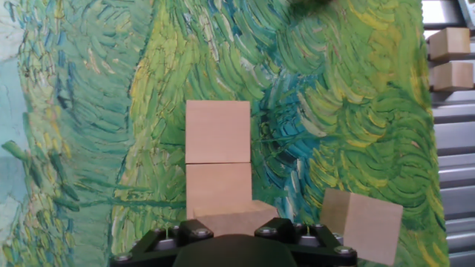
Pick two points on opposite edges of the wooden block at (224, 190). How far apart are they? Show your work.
Real span ≈ 6.0 cm
Opposite edges: (186, 191), (250, 190)
Span in pixels = sqrt((250 - 186)^2 + (191 - 190)^2) = 64 px
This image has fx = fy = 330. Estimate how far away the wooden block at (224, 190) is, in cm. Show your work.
Distance from the camera = focal length * real span / span in pixels = 330 * 6.0 / 64 = 30.9 cm
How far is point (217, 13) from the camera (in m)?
0.381
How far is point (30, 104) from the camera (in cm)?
34.0
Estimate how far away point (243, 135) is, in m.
0.320
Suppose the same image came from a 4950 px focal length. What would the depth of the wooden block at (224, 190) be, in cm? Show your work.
Distance from the camera = focal length * real span / span in pixels = 4950 * 6.0 / 64 = 464.1 cm
